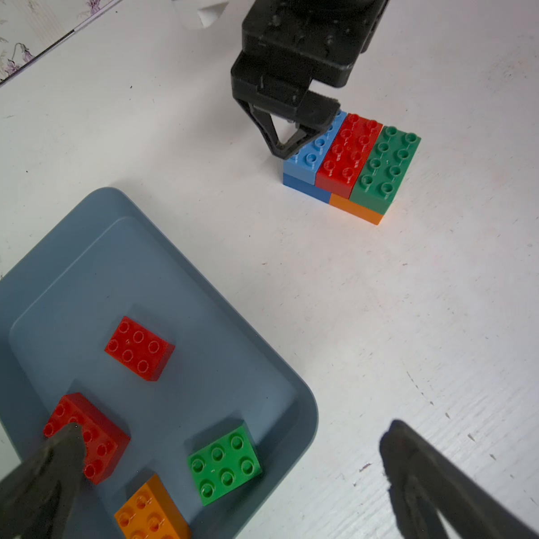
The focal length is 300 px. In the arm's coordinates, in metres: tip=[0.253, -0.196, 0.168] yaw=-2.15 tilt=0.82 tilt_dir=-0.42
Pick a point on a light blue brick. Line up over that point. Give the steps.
Light blue brick: pixel (312, 153)
Where the gripper would land: (268, 401)
Offset right in the image ≈ 0.048 m
Offset up in the image ≈ 0.183 m
Image right, in the arm's axes = (cos(yaw), sin(yaw)) = (cos(-2.15), sin(-2.15)) = (-0.547, -0.837)
Image up, in the arm's axes = (-sin(yaw), cos(yaw)) = (0.837, -0.547)
Move = offset right × image right + offset up × image up = 0.048 × (-0.547, -0.837) + 0.183 × (0.837, -0.547) = (0.127, -0.140) m
New position = tip + move = (0.253, -0.196) + (0.127, -0.140) = (0.380, -0.336) m
Distance to move = √(0.127² + (-0.140)²) = 0.189 m
Lined up already (within 0.02 m)? 0.189 ≥ 0.02, so no
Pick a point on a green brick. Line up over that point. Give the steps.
Green brick: pixel (223, 464)
Where the gripper would land: (268, 401)
Offset right in the image ≈ -0.032 m
Offset up in the image ≈ -0.039 m
Image right, in the arm's axes = (cos(yaw), sin(yaw)) = (cos(-2.15), sin(-2.15)) = (-0.547, -0.837)
Image up, in the arm's axes = (-sin(yaw), cos(yaw)) = (0.837, -0.547)
Move = offset right × image right + offset up × image up = -0.032 × (-0.547, -0.837) + (-0.039) × (0.837, -0.547) = (-0.015, 0.048) m
New position = tip + move = (0.253, -0.196) + (-0.015, 0.048) = (0.238, -0.148) m
Distance to move = √((-0.015)² + 0.048²) = 0.050 m
Lined up already (within 0.02 m)? 0.050 ≥ 0.02, so no
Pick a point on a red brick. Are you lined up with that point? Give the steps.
Red brick: pixel (139, 348)
Where the gripper would land: (268, 401)
Offset right in the image ≈ -0.104 m
Offset up in the image ≈ 0.038 m
Image right, in the arm's axes = (cos(yaw), sin(yaw)) = (cos(-2.15), sin(-2.15)) = (-0.547, -0.837)
Image up, in the arm's axes = (-sin(yaw), cos(yaw)) = (0.837, -0.547)
Move = offset right × image right + offset up × image up = -0.104 × (-0.547, -0.837) + 0.038 × (0.837, -0.547) = (0.089, 0.066) m
New position = tip + move = (0.253, -0.196) + (0.089, 0.066) = (0.342, -0.130) m
Distance to move = √(0.089² + 0.066²) = 0.111 m
Lined up (within 0.02 m)? 0.111 ≥ 0.02, so no
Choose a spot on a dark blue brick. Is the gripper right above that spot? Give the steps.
Dark blue brick: pixel (303, 184)
Where the gripper would land: (268, 401)
Offset right in the image ≈ 0.041 m
Offset up in the image ≈ 0.175 m
Image right, in the arm's axes = (cos(yaw), sin(yaw)) = (cos(-2.15), sin(-2.15)) = (-0.547, -0.837)
Image up, in the arm's axes = (-sin(yaw), cos(yaw)) = (0.837, -0.547)
Move = offset right × image right + offset up × image up = 0.041 × (-0.547, -0.837) + 0.175 × (0.837, -0.547) = (0.124, -0.130) m
New position = tip + move = (0.253, -0.196) + (0.124, -0.130) = (0.377, -0.326) m
Distance to move = √(0.124² + (-0.130)²) = 0.180 m
Lined up (within 0.02 m)? 0.180 ≥ 0.02, so no
